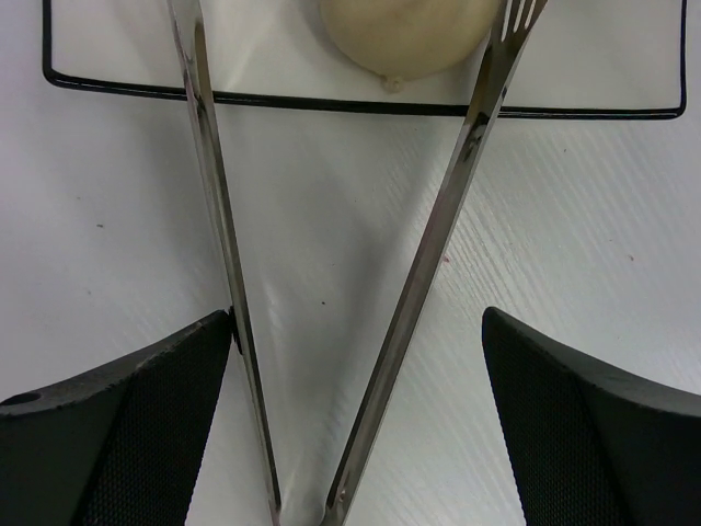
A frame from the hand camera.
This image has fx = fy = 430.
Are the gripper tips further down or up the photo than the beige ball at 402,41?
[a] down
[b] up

a

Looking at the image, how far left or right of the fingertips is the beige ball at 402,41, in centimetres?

right: 1.6 centimetres

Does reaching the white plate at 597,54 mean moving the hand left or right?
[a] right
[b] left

a

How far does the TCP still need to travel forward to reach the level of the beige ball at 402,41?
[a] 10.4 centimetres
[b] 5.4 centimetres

b

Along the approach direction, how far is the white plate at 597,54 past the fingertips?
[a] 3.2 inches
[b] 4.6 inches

a

